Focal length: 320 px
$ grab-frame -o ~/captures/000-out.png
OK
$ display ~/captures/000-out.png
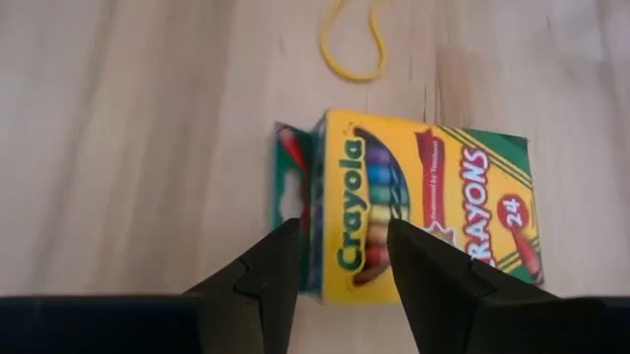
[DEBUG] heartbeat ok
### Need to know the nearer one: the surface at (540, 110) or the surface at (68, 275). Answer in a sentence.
Measured from the camera, the closer of the surface at (540, 110) and the surface at (68, 275) is the surface at (68, 275).

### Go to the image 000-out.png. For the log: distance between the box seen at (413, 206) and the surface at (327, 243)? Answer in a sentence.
Between the box seen at (413, 206) and the surface at (327, 243), the distance is 1.5 inches.

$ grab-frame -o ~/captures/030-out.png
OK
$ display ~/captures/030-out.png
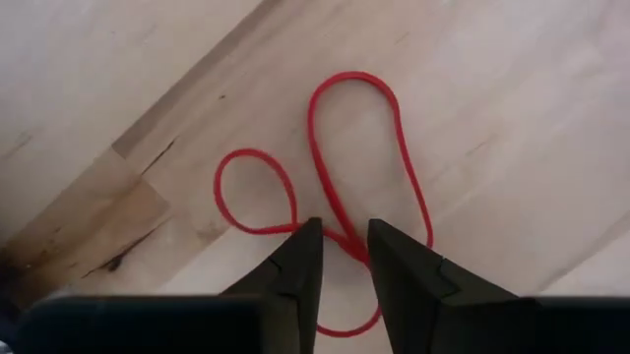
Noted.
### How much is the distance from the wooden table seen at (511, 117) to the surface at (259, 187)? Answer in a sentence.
The 3D distance between the wooden table seen at (511, 117) and the surface at (259, 187) comes to 3.2 inches.

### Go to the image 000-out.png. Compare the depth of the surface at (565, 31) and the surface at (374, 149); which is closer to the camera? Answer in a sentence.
Comparing the surface at (565, 31) and the surface at (374, 149), the smaller distance from the camera belongs to the surface at (374, 149).

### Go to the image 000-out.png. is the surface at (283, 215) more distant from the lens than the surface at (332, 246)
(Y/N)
Y

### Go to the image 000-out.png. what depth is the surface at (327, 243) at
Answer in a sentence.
Seen from the camera, the surface at (327, 243) lies at a depth of 4.5 inches.

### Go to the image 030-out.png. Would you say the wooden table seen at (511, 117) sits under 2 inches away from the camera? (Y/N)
N

